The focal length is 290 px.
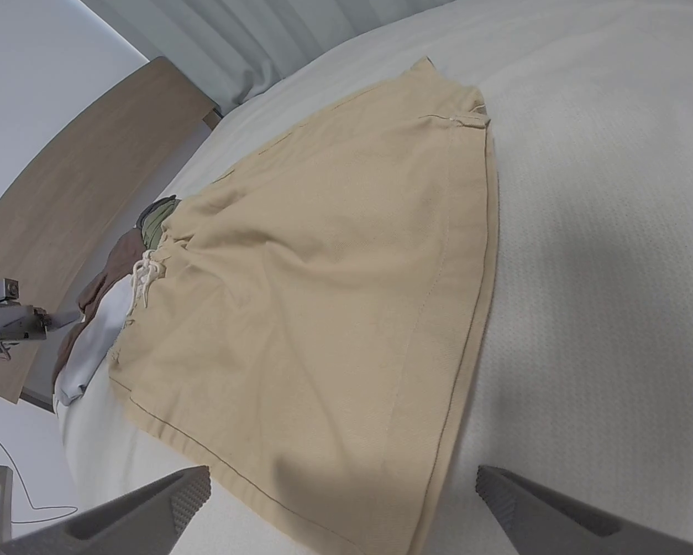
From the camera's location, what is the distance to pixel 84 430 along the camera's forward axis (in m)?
0.289

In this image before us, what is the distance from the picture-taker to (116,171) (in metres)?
0.905

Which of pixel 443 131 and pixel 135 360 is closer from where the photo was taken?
pixel 443 131

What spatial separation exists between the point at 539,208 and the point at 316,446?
5.85 inches

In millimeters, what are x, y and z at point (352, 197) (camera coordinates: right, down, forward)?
(3, -45, 164)

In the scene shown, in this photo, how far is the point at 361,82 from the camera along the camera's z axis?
1.375 feet

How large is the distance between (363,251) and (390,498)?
0.117 meters

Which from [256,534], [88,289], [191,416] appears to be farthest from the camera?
[88,289]

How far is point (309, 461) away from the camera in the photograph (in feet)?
0.348

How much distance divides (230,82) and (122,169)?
24.07 inches

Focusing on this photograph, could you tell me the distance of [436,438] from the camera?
8.5 centimetres

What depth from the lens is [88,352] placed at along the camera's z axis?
38.4 cm

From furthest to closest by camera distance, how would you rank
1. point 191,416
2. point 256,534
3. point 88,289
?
point 88,289 → point 191,416 → point 256,534

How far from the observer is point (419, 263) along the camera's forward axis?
0.446ft

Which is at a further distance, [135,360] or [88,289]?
[88,289]

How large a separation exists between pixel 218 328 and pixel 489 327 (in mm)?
182

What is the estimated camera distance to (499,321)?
0.340 ft

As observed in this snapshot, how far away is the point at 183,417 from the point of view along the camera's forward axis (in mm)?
166

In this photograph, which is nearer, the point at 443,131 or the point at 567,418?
the point at 567,418

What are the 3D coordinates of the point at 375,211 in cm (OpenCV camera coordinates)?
(1.6, -3.6, 15.8)

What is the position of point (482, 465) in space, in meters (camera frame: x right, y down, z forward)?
(0.047, 0.061, 0.077)

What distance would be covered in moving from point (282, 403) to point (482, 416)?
3.71 inches

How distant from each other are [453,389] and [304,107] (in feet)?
1.815
